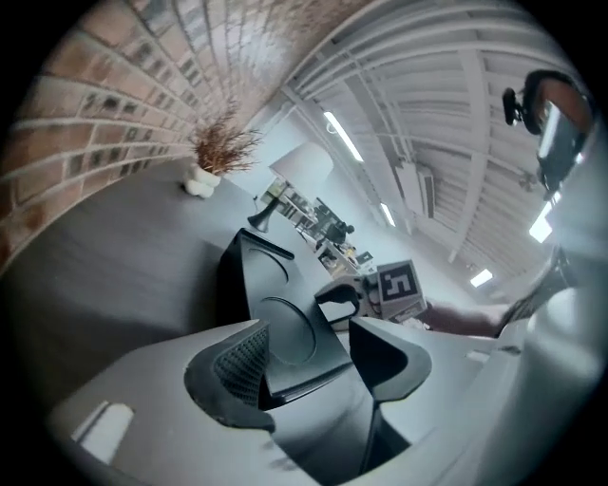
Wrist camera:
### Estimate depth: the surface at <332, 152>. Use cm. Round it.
About 308 centimeters from the camera.

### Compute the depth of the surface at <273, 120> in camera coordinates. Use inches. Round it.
Close to 99 inches.

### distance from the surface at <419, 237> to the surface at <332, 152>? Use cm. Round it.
354 centimeters

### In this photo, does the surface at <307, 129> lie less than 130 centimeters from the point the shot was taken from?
No

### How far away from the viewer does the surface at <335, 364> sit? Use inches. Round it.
6 inches or so.

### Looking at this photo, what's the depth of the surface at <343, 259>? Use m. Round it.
The surface at <343, 259> sits about 1.64 meters away.

